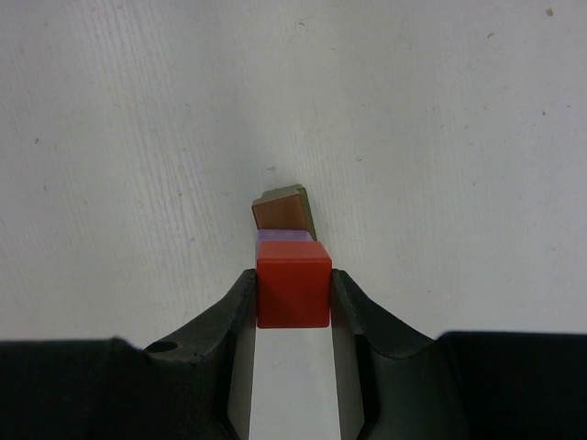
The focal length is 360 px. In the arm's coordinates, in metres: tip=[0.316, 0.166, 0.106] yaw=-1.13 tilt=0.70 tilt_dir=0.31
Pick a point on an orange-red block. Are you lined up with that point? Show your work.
Orange-red block: pixel (294, 269)
Going straight down, the gripper lands at: (297, 269)
Offset right in the image ≈ -0.002 m
Offset up in the image ≈ 0.003 m
Image right, in the arm's axes = (cos(yaw), sin(yaw)) = (cos(-1.13), sin(-1.13)) = (0.427, -0.904)
Image up, in the arm's axes = (-sin(yaw), cos(yaw)) = (0.904, 0.427)
Move = offset right × image right + offset up × image up = -0.002 × (0.427, -0.904) + 0.003 × (0.904, 0.427) = (0.002, 0.003) m
New position = tip + move = (0.316, 0.166) + (0.002, 0.003) = (0.318, 0.169) m
Length of the move = √(0.002² + 0.003²) = 0.004 m
Lined up (within 0.02 m)? 0.004 < 0.02, so yes
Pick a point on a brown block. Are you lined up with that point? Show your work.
Brown block: pixel (280, 210)
Going straight down, the gripper lands at: (297, 269)
Offset right in the image ≈ -0.004 m
Offset up in the image ≈ 0.017 m
Image right, in the arm's axes = (cos(yaw), sin(yaw)) = (cos(-1.13), sin(-1.13)) = (0.427, -0.904)
Image up, in the arm's axes = (-sin(yaw), cos(yaw)) = (0.904, 0.427)
Move = offset right × image right + offset up × image up = -0.004 × (0.427, -0.904) + 0.017 × (0.904, 0.427) = (0.014, 0.011) m
New position = tip + move = (0.316, 0.166) + (0.014, 0.011) = (0.330, 0.177) m
Length of the move = √(0.014² + 0.011²) = 0.018 m
Lined up (within 0.02 m)? 0.018 < 0.02, so yes
